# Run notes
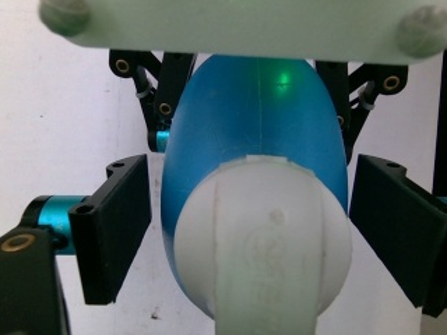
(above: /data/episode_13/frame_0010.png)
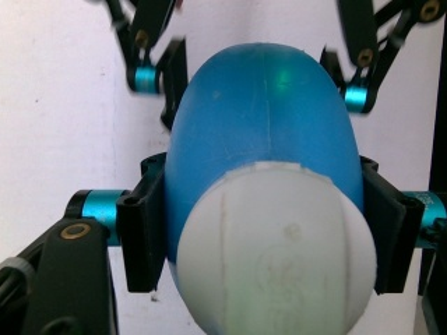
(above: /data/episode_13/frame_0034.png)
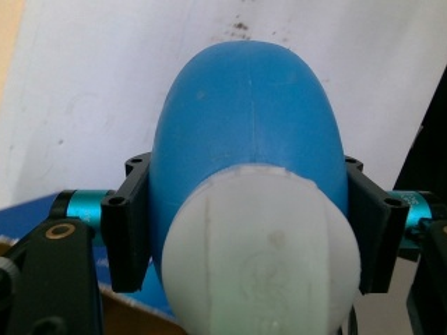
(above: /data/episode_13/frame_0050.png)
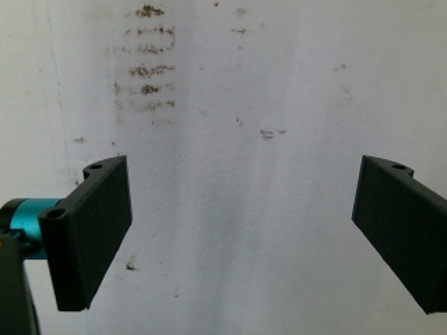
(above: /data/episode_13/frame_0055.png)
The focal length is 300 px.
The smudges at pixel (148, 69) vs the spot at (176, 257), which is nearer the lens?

the smudges at pixel (148, 69)

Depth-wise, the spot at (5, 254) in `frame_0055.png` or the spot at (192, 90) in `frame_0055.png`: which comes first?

the spot at (5, 254) in `frame_0055.png`

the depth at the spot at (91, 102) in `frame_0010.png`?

29.6 cm

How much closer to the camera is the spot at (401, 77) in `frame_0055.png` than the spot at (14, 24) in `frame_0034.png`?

11.0 cm

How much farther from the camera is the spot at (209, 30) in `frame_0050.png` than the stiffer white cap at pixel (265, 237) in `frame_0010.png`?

29.9 cm

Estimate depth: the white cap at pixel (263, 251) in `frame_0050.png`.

5.6 cm

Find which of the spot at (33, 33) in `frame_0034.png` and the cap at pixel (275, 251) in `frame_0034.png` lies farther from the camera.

the spot at (33, 33) in `frame_0034.png`

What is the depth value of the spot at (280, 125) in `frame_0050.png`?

8.1 cm

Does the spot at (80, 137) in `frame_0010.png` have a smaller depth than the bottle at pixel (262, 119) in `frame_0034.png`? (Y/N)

N

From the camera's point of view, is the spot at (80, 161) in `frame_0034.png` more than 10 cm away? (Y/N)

Y

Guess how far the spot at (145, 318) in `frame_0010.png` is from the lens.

30.2 cm

